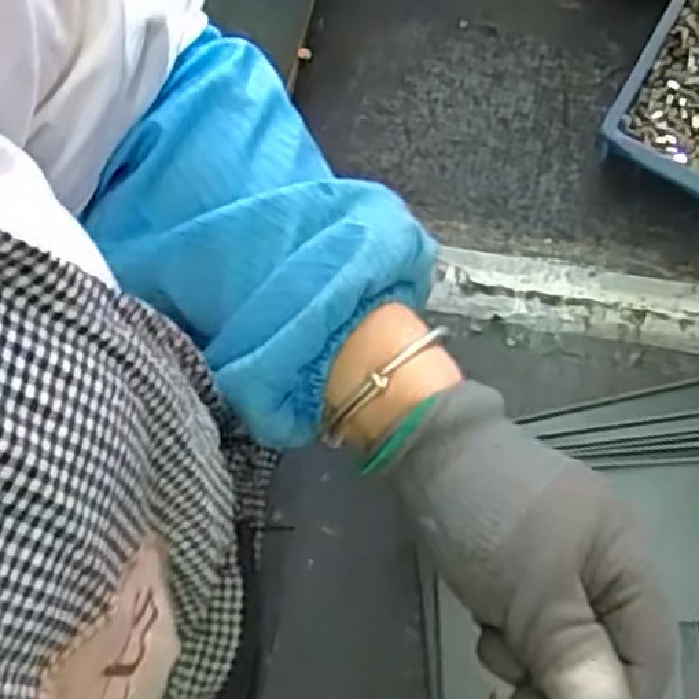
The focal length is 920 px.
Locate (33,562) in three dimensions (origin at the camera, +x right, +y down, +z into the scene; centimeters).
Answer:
(-7.1, 4.6, 23.3)

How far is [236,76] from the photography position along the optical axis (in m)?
0.343

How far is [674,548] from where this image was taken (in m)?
0.407

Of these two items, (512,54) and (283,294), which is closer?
(283,294)

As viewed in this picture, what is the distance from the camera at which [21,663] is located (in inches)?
9.46

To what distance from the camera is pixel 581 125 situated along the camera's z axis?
497 millimetres

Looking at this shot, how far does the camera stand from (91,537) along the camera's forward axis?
0.810 ft

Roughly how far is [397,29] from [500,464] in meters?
0.297

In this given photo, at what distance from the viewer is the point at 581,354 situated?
0.484 metres

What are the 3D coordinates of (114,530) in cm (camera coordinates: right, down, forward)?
(-5.9, 4.4, 25.8)

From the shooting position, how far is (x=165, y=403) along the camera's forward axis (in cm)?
27.4

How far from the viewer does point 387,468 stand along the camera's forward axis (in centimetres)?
34.2

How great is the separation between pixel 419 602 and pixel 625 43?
324mm

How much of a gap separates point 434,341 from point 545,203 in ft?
0.588

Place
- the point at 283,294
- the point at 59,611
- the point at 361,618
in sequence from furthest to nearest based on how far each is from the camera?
the point at 361,618 → the point at 283,294 → the point at 59,611

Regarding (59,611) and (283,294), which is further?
(283,294)

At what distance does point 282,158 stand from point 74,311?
0.466 feet

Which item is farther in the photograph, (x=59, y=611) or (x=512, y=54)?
(x=512, y=54)

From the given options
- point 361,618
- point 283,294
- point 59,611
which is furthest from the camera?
point 361,618

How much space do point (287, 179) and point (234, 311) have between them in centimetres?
5.4

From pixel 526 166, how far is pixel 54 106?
11.24 inches

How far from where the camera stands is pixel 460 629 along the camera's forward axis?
0.634 meters

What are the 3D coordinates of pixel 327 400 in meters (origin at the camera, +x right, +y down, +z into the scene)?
(-0.006, 0.017, 0.356)
